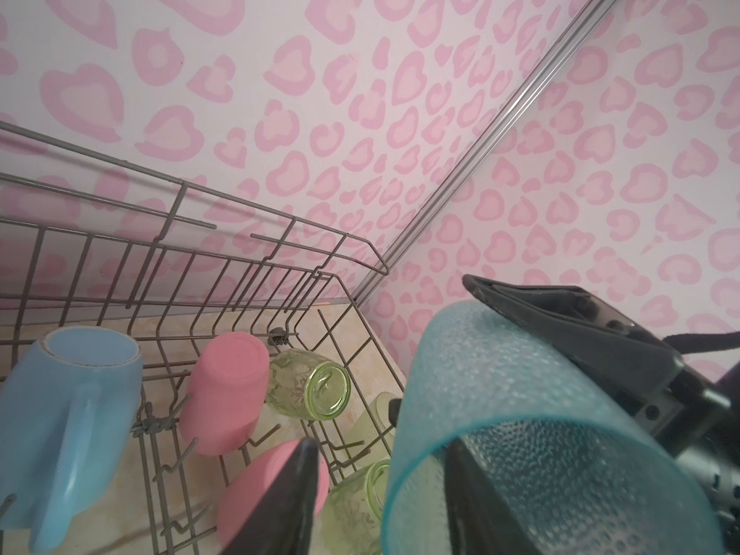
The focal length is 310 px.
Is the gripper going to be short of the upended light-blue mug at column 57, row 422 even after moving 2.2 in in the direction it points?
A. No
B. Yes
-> B
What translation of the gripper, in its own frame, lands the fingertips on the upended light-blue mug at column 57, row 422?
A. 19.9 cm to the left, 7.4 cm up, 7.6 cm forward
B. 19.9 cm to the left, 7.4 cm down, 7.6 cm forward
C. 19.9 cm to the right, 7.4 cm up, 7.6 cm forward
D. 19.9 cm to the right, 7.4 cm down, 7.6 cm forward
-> B
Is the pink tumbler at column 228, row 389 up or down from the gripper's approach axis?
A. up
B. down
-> B
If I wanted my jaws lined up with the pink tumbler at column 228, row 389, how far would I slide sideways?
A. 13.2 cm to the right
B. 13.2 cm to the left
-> B
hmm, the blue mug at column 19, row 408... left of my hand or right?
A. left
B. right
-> A
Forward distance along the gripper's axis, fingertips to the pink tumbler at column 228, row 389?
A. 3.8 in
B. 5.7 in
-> B
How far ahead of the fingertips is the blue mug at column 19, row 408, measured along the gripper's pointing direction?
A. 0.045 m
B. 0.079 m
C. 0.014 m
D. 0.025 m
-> B
